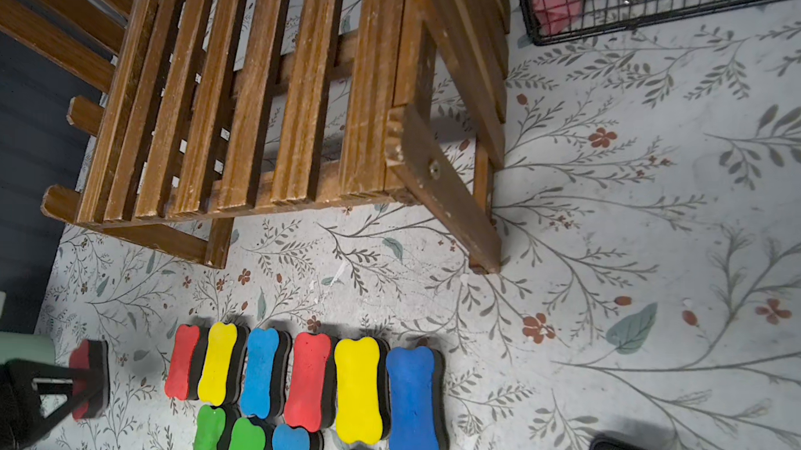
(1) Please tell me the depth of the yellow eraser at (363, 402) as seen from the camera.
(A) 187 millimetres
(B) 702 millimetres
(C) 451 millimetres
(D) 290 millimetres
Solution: D
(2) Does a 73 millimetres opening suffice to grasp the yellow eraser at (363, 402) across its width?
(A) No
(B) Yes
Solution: B
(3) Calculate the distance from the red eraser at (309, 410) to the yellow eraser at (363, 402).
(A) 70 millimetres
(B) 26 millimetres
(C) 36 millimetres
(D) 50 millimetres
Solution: D
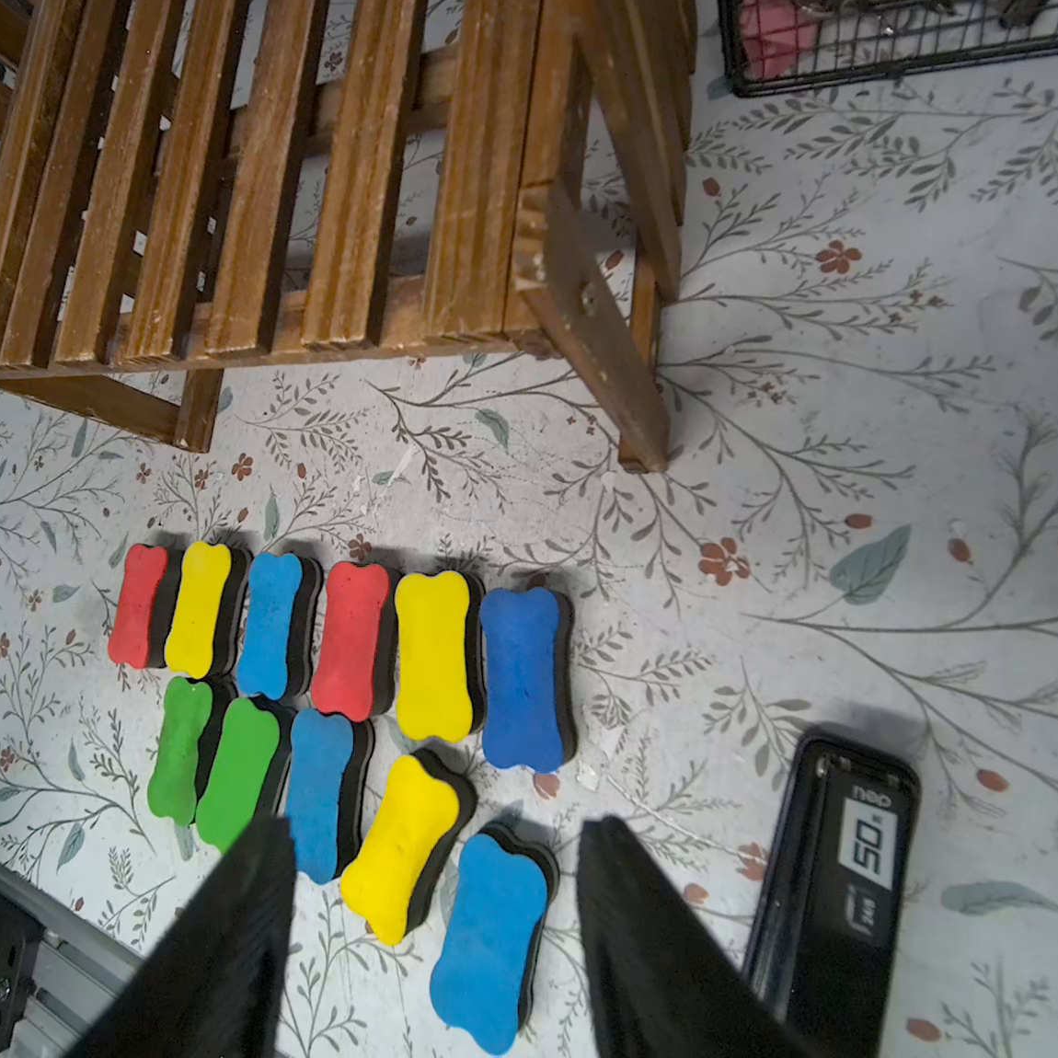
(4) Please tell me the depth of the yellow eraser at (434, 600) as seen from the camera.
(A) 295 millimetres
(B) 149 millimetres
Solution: A
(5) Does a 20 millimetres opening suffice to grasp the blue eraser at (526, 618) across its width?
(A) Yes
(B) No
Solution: B
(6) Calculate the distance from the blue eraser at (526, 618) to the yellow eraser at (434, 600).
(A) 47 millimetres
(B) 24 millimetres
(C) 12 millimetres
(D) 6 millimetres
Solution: A
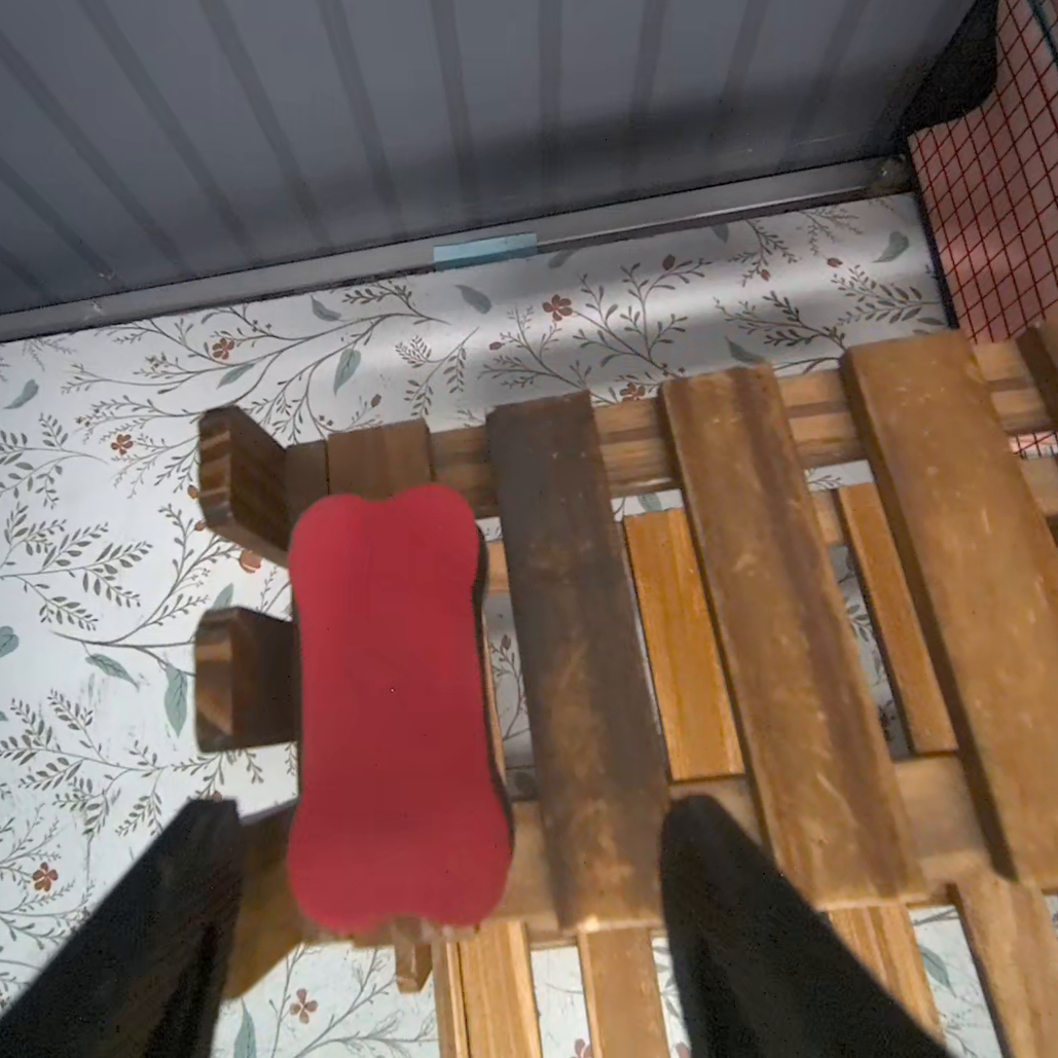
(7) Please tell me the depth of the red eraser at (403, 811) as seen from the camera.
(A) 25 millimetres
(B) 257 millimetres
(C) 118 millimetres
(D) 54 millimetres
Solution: C
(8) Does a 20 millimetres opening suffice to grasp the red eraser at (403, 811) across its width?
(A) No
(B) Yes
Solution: A
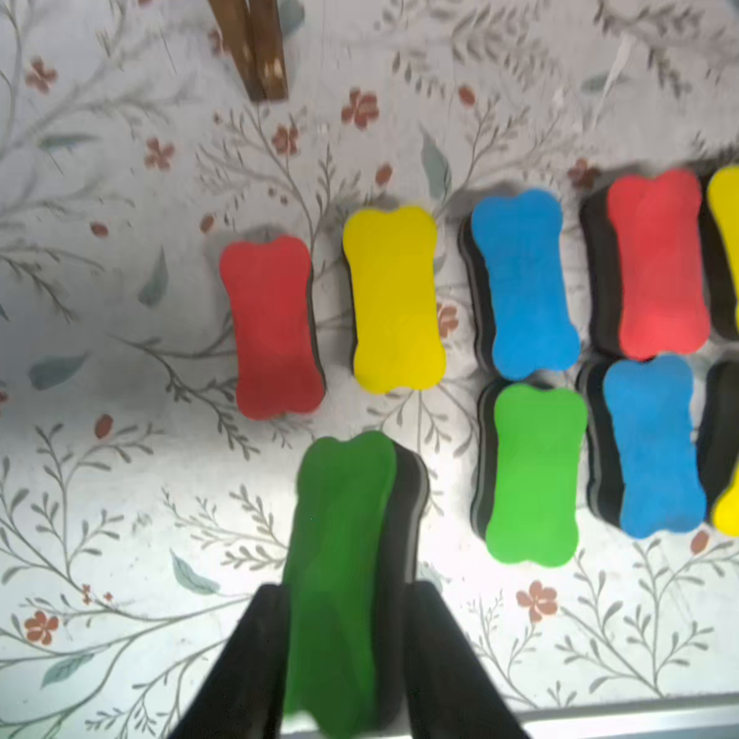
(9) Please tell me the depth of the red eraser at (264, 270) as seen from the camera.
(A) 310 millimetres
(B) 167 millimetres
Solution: B
